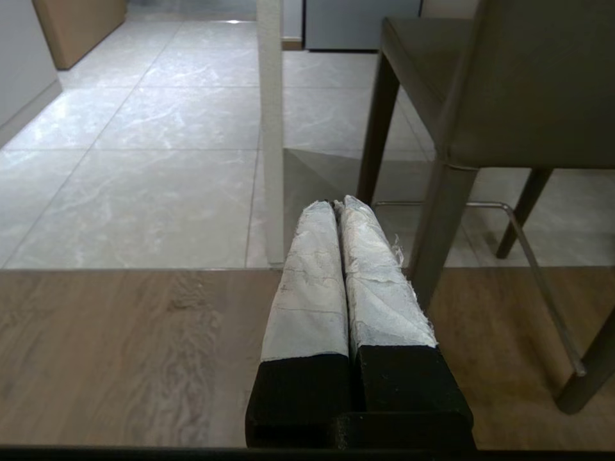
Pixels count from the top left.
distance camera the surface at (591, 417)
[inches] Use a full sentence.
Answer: In camera coordinates, the surface at (591, 417) has a depth of 30.2in.
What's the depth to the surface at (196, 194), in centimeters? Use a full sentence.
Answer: The surface at (196, 194) has a depth from the camera of 124.5cm.
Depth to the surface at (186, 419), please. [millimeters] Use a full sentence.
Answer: The surface at (186, 419) lies at roughly 732mm from the camera.
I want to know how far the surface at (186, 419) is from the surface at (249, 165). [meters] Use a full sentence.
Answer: A straight line from the surface at (186, 419) to the surface at (249, 165) would be 0.852m long.
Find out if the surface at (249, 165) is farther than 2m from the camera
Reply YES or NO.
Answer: NO
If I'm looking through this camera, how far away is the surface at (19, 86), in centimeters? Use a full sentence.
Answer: Measured from the camera, the surface at (19, 86) is 147.8cm away.
